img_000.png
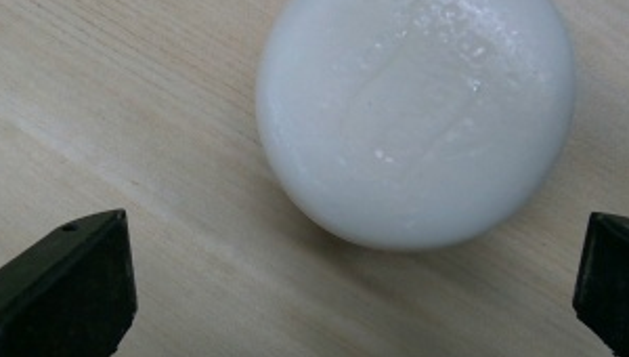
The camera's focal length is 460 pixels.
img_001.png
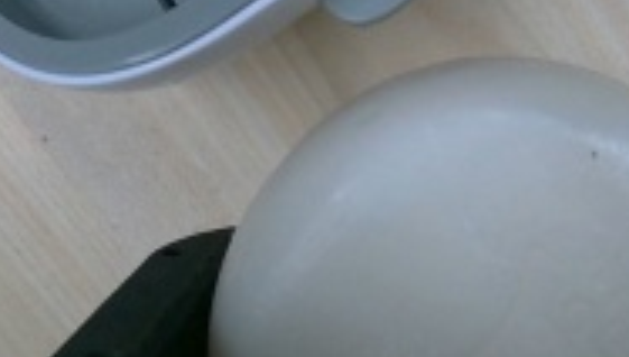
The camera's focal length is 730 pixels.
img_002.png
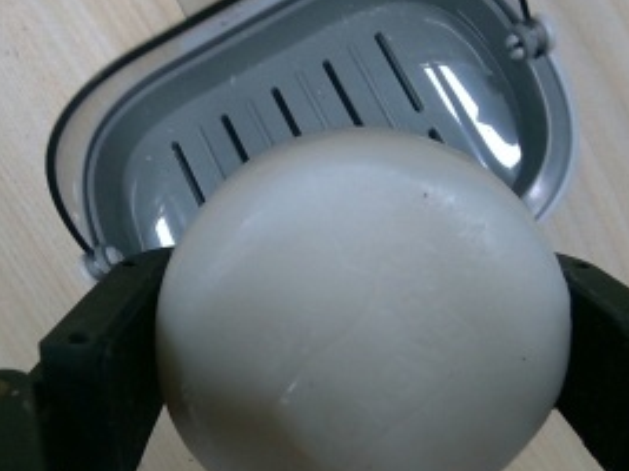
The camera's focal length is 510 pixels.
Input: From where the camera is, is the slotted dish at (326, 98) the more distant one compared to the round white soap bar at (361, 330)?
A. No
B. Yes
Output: B.
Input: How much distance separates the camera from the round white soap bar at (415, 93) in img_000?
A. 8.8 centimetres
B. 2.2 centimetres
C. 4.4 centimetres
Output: A.
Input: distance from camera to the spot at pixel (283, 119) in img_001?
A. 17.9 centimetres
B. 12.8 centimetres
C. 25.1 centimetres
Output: A.
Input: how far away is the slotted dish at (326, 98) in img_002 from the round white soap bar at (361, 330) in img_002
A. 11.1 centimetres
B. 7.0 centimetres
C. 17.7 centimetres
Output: A.
